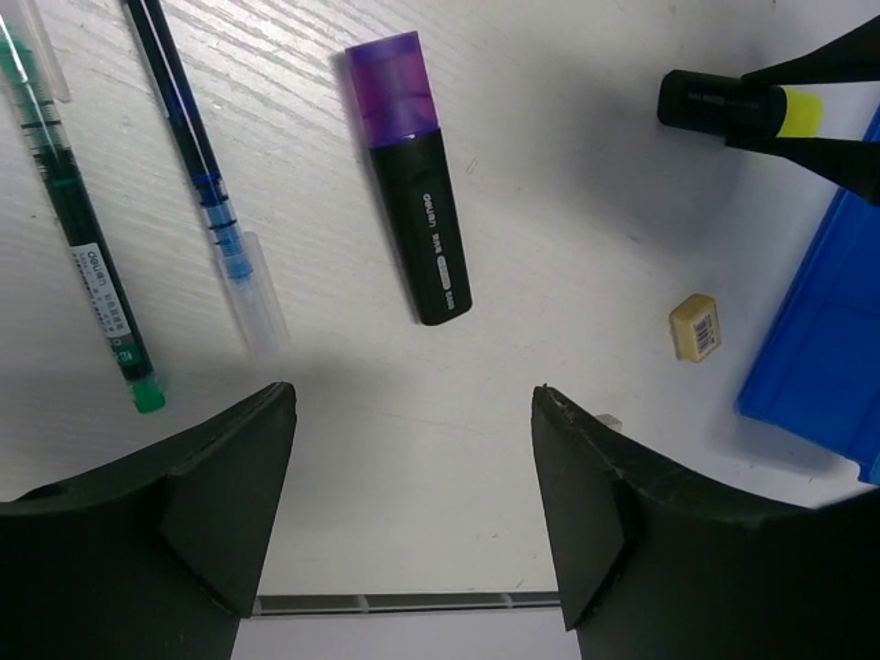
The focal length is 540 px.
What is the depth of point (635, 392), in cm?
30.8
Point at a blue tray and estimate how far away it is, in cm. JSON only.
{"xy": [811, 385], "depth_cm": 32.6}
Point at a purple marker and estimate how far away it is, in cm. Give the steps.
Location: (402, 127)
Endpoints: (381, 41), (447, 319)
Span in the image = sqrt((447 - 381)**2 + (319 - 41)**2) = 286 px
Actual span ~ 10.2 cm
Depth = focal length * actual span / span in the image = 540 * 10.2 / 286 = 19.3 cm
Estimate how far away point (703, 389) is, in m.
0.338
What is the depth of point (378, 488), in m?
0.246
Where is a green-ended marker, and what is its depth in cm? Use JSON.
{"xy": [32, 74], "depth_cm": 14.3}
